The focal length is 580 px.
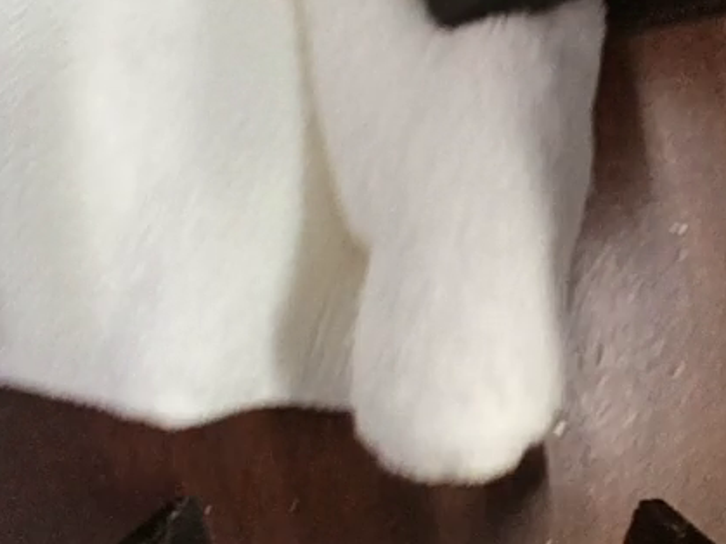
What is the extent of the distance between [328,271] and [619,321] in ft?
0.202

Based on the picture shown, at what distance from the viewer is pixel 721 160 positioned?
0.374ft

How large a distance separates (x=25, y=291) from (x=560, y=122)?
104 millimetres

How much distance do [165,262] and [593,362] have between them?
88 millimetres

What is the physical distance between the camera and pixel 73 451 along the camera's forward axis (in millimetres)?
109

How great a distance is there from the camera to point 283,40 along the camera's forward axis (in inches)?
4.06

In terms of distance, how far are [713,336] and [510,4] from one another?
9.1cm

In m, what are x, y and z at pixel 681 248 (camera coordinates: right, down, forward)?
(0.070, -0.004, 0.115)

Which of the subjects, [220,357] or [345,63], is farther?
[220,357]

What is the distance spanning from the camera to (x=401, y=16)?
0.082m

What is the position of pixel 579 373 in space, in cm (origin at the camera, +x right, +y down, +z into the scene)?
(4.5, 2.2, 11.5)

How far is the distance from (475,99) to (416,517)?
0.084 metres

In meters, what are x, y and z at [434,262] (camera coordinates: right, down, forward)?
(0.009, -0.001, 0.073)

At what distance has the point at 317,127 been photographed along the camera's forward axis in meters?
0.105

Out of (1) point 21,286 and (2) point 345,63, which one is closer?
(2) point 345,63

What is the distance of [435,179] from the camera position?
0.075 meters

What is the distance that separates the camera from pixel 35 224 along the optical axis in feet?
0.345

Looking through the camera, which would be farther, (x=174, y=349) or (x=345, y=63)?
(x=174, y=349)

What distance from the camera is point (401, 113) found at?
3.15 inches

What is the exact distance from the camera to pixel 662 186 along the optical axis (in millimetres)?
113

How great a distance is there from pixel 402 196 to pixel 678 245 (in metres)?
0.073
